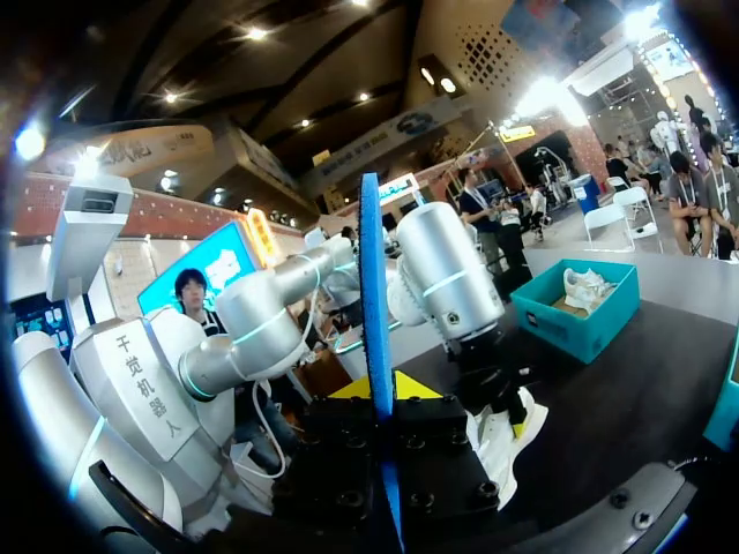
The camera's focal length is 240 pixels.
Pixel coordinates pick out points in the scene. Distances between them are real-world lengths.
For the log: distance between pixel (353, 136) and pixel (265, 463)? approx 782.6 cm
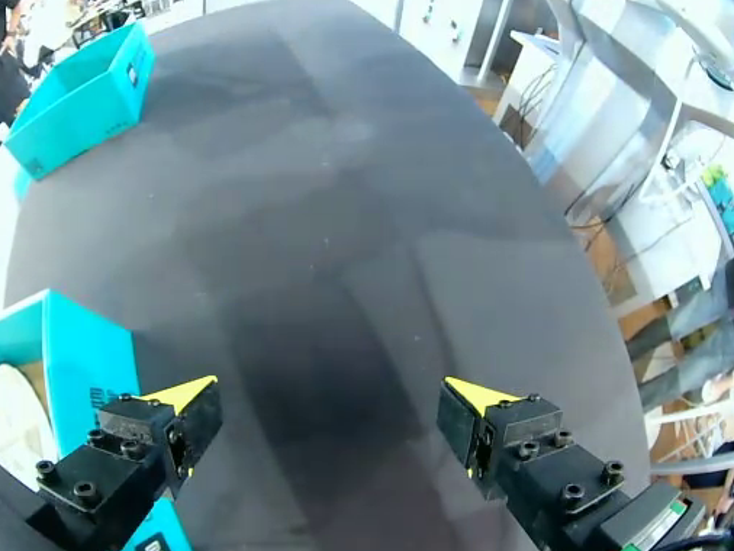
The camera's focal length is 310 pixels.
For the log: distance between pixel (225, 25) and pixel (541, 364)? approx 108.5 cm
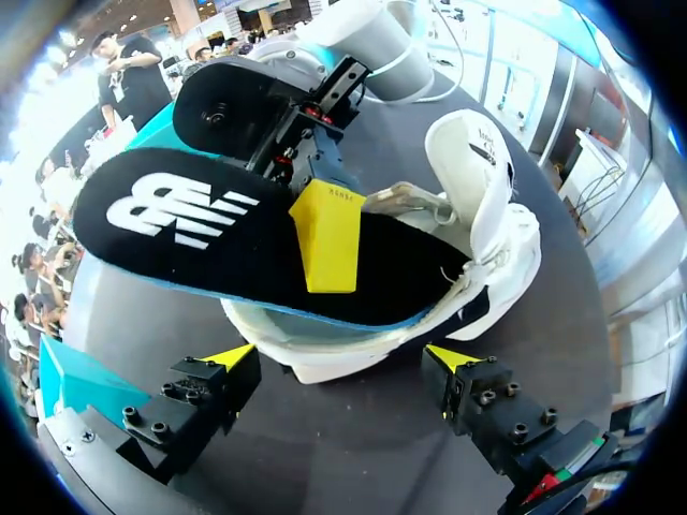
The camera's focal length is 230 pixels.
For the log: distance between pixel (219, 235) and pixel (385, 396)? approx 18.1 cm
